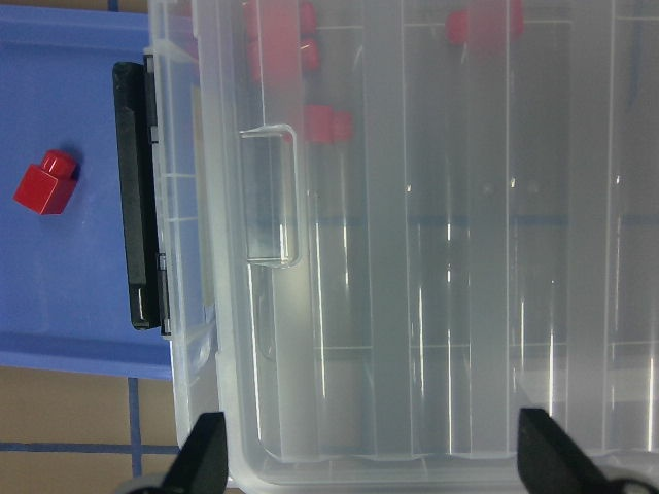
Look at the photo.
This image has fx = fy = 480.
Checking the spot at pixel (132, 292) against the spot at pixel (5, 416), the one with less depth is the spot at pixel (132, 292).
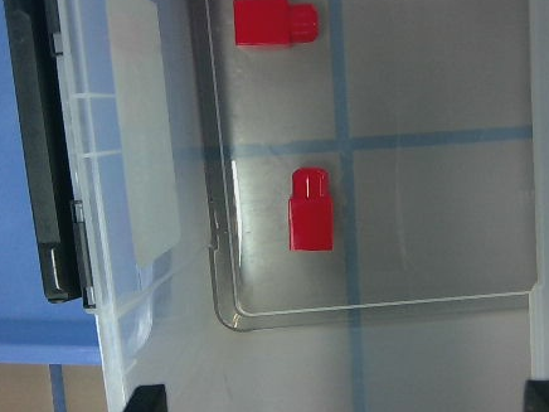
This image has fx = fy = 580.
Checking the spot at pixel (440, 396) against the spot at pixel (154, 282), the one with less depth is the spot at pixel (154, 282).
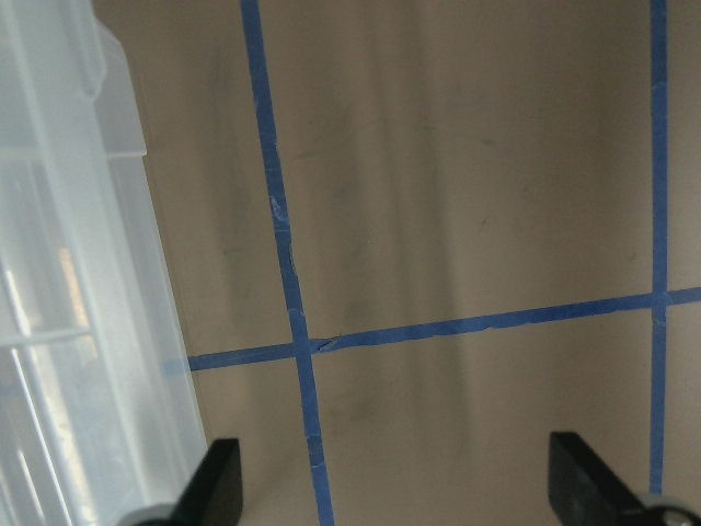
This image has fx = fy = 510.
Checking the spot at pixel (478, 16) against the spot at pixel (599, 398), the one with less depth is the spot at pixel (478, 16).
